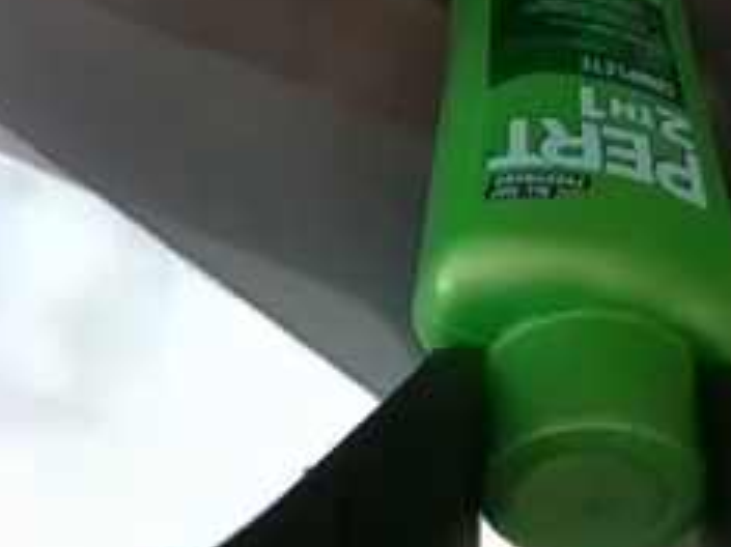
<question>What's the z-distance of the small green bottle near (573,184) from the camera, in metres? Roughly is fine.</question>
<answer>0.11 m</answer>
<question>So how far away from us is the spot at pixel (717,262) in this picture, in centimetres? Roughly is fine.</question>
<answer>10 cm</answer>
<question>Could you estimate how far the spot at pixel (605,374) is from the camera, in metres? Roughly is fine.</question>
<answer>0.09 m</answer>
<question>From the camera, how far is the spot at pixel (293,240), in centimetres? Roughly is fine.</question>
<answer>15 cm</answer>
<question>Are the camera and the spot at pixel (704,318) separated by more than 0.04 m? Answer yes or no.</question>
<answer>Yes</answer>
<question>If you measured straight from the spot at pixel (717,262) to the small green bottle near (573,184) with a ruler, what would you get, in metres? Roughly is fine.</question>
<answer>0.02 m</answer>
